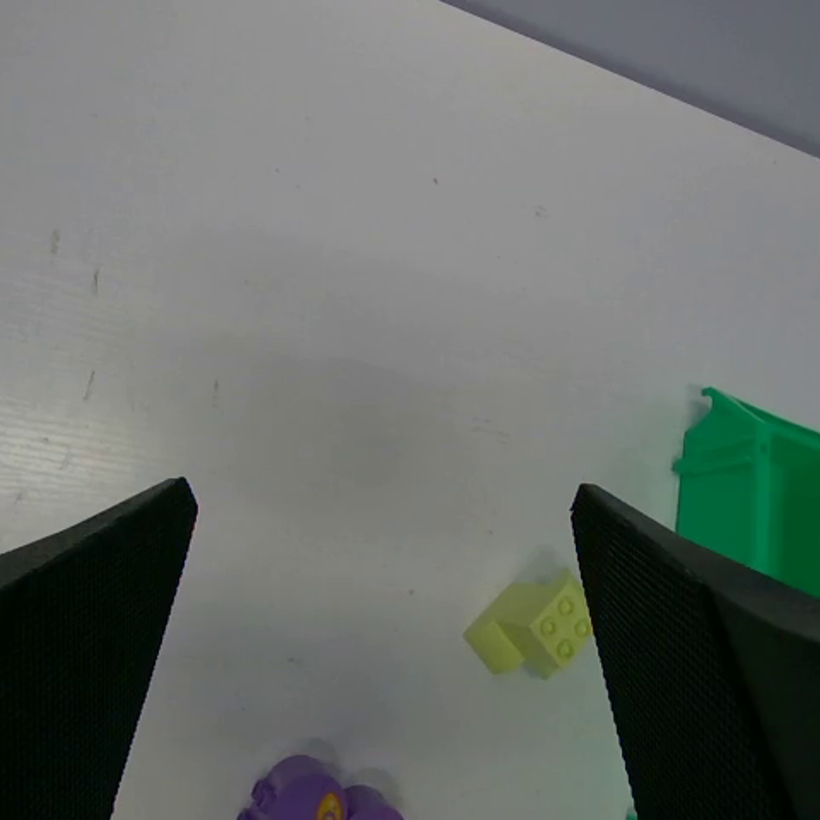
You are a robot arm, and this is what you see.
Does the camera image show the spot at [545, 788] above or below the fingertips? below
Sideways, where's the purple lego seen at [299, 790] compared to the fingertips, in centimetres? left by 4.5
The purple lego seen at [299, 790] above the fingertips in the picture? no
